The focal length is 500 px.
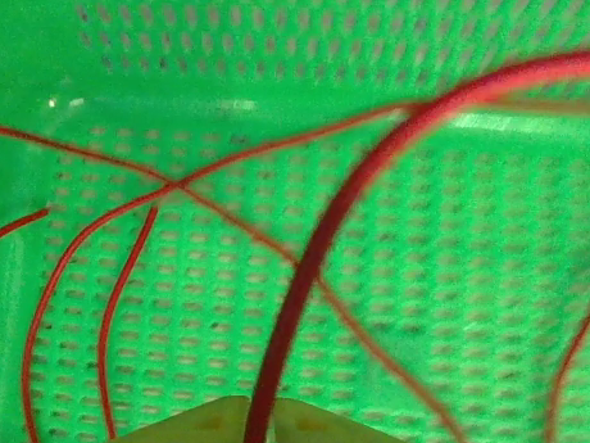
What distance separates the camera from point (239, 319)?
18.4 cm

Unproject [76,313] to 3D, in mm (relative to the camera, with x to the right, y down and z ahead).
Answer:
(-84, 35, 183)

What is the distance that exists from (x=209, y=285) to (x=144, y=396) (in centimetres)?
4.8

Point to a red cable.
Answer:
(354, 190)

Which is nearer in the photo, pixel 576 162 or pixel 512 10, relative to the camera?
pixel 512 10

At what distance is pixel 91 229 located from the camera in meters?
0.181

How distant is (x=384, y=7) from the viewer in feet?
0.501

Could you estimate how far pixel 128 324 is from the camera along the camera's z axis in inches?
7.22

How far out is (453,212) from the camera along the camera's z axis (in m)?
0.191

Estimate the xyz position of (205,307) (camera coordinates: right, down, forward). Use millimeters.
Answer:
(-34, 32, 185)

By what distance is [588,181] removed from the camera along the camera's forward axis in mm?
192

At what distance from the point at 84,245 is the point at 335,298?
98 mm

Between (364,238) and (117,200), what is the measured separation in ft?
0.315

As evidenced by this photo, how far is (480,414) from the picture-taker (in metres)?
0.180

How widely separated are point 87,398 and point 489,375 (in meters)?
0.147

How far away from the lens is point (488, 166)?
0.193 meters

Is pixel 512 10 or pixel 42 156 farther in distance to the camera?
pixel 42 156
